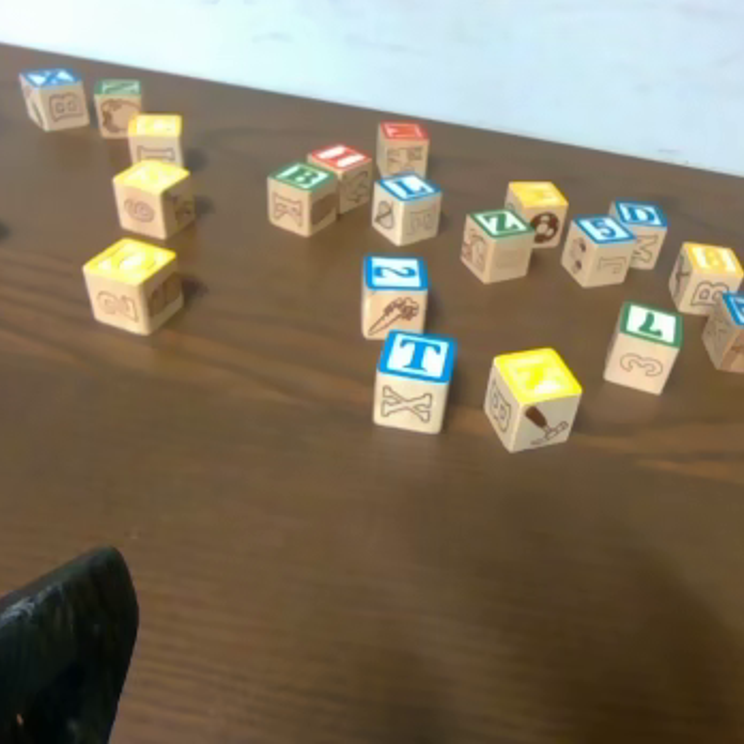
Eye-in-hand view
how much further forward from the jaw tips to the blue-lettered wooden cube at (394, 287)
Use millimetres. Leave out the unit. 238
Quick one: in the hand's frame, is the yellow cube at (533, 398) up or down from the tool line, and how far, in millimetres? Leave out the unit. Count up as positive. -61
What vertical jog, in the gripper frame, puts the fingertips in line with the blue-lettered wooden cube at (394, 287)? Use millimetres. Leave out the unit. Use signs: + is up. -35
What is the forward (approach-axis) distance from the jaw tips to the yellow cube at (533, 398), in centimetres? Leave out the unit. 17.6
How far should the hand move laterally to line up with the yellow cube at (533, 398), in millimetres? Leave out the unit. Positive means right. +22
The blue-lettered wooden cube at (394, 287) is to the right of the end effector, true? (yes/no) no
